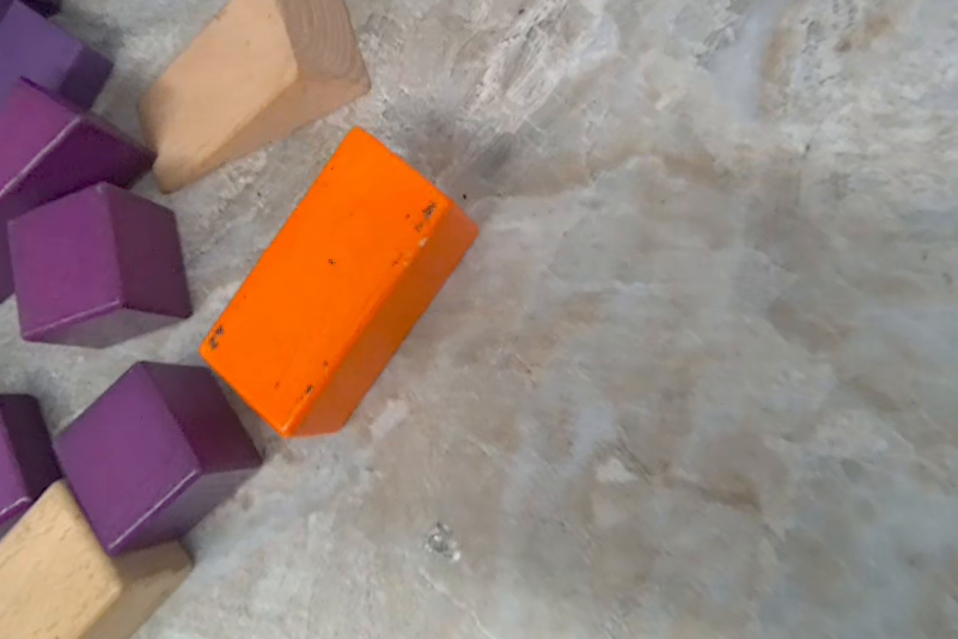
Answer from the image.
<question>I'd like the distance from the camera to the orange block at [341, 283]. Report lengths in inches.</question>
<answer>Roughly 7.7 in from the viewpoint.</answer>
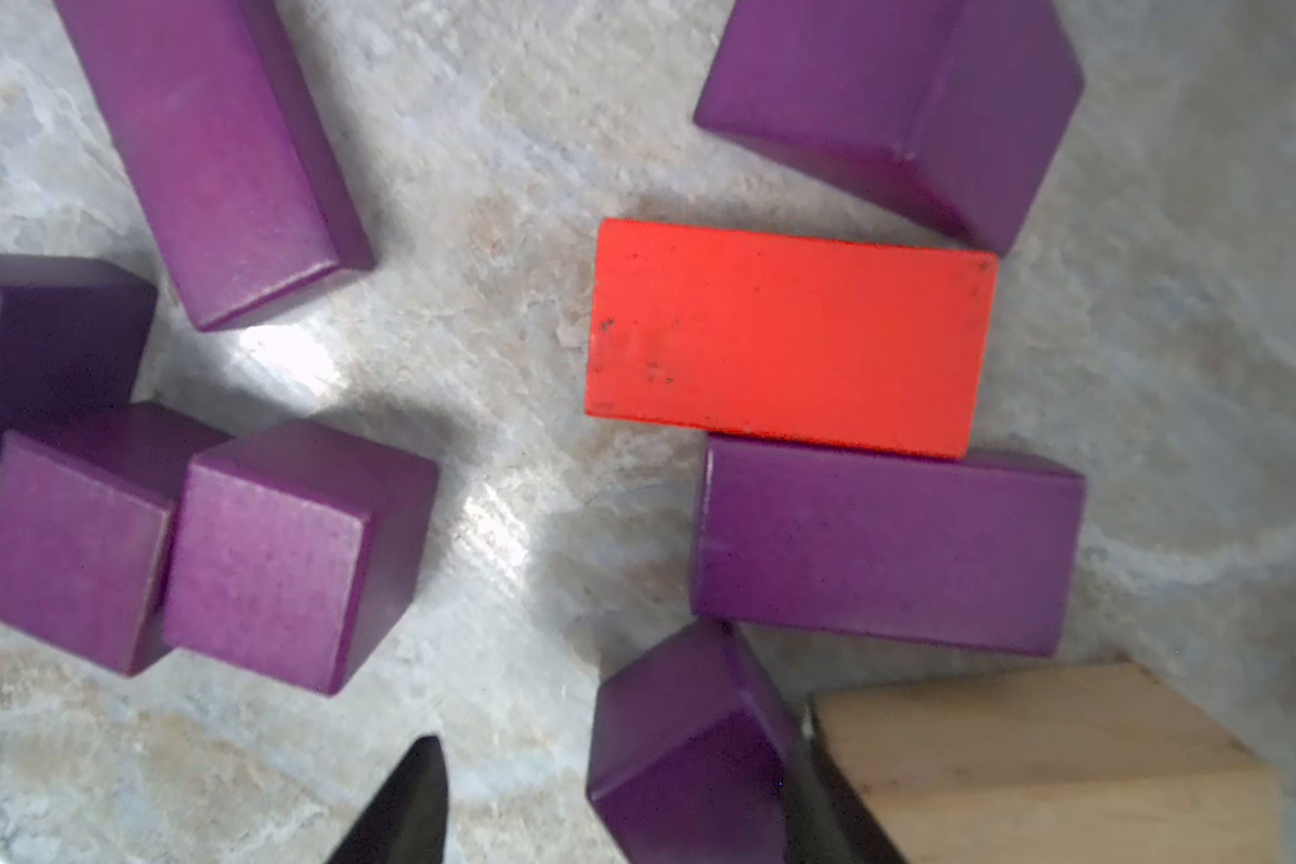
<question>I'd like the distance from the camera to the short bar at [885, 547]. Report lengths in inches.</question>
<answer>Roughly 4.2 in from the viewpoint.</answer>
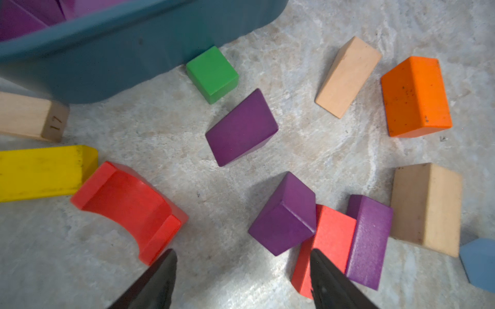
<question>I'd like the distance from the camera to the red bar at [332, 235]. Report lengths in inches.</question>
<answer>Roughly 5.0 in from the viewpoint.</answer>
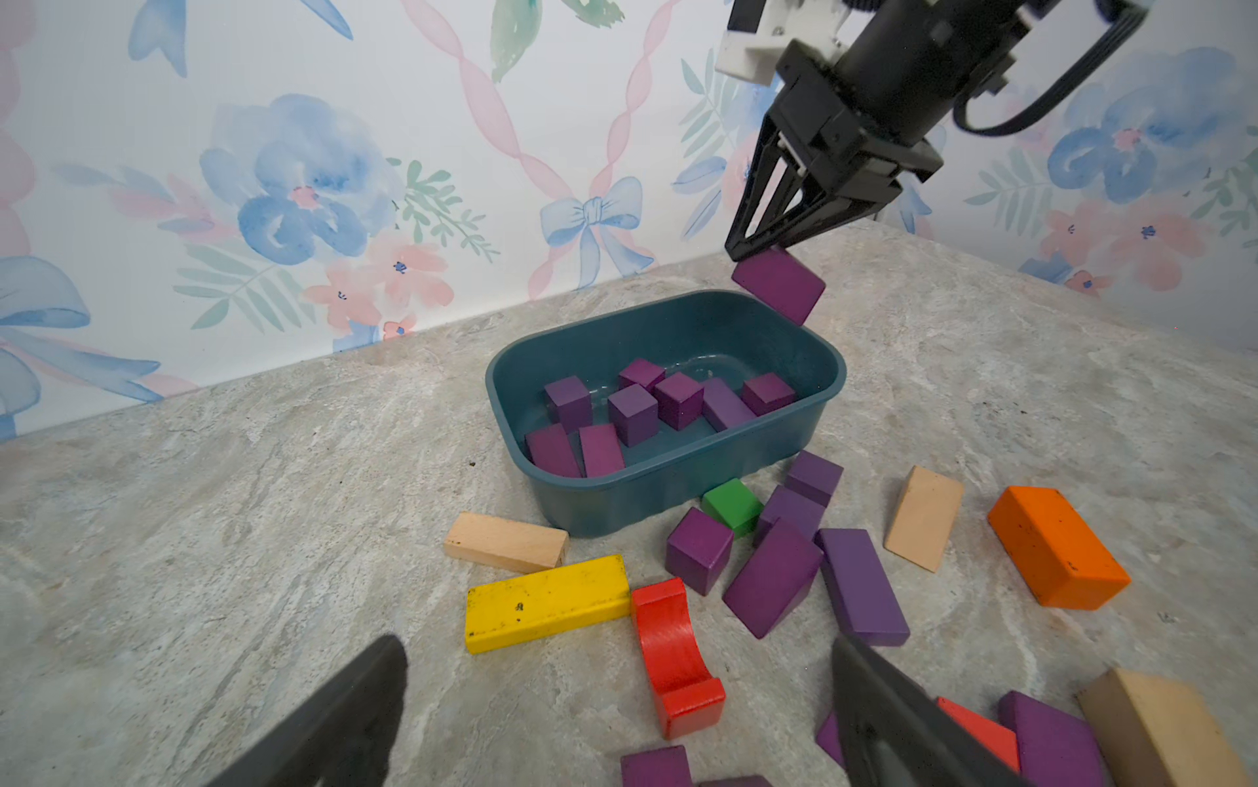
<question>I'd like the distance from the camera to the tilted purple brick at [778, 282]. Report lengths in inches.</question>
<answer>Roughly 11.2 in from the viewpoint.</answer>
